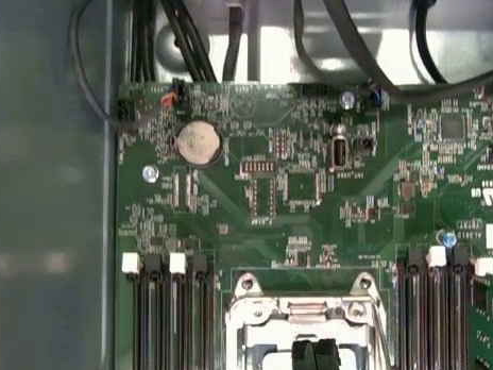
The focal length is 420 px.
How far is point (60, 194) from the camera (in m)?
0.157
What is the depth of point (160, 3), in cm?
22.4
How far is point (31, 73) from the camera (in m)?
0.139
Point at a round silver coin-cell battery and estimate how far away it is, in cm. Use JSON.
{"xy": [198, 141], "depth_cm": 19.8}
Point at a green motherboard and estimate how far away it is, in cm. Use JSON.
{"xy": [300, 189], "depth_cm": 20.5}
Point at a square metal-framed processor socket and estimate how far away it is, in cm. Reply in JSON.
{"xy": [310, 307], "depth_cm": 19.7}
